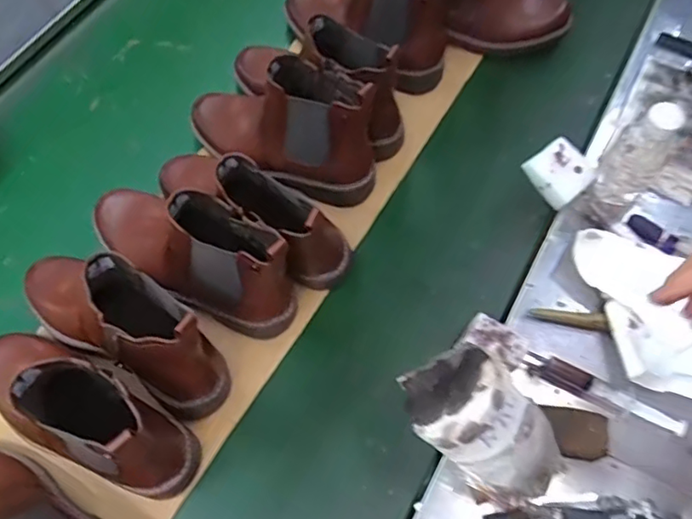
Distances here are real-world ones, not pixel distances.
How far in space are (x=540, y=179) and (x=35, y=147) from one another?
2.159 ft

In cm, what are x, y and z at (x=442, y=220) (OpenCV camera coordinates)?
(12.1, -4.9, 72.2)

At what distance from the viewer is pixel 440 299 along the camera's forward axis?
663 mm

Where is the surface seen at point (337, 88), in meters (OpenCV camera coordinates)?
(-0.009, -0.186, 0.628)

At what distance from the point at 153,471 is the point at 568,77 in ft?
2.328

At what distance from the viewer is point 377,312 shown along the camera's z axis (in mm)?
659

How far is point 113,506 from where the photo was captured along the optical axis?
0.550 m

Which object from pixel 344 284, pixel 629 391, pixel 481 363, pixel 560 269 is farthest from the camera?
pixel 344 284

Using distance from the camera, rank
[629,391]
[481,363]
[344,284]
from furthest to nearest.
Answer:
1. [344,284]
2. [629,391]
3. [481,363]

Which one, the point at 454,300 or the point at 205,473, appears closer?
the point at 205,473

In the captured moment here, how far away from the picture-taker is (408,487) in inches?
21.75

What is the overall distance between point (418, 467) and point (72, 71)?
0.728 m

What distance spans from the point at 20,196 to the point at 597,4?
3.057 feet

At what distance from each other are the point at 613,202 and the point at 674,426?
0.251m

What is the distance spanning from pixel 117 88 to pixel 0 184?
0.215 metres

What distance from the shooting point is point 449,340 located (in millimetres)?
629

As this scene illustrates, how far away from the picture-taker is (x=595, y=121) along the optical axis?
781 millimetres

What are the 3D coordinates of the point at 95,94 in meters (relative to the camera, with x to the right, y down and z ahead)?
(-0.363, -0.239, 0.834)

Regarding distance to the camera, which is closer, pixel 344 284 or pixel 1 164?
pixel 344 284

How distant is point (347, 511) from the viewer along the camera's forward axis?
54.9 cm

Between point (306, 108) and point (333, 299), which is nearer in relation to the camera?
point (306, 108)

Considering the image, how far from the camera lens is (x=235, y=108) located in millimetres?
717

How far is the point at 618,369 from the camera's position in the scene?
0.570 metres
